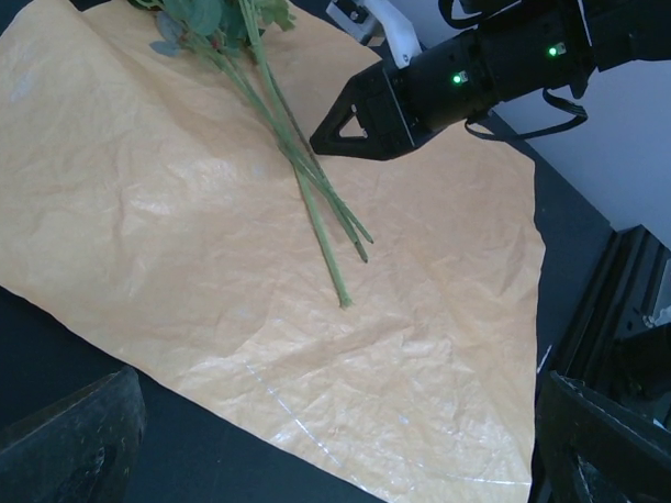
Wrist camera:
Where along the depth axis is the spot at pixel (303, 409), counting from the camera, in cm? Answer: 30.5 cm
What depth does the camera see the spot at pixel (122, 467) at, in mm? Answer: 86 mm
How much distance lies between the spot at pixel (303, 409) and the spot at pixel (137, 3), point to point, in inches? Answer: 17.4 in
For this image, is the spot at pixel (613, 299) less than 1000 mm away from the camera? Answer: yes
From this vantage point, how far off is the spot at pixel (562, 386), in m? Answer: 0.086 m
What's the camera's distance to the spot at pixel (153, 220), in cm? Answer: 32.6 cm
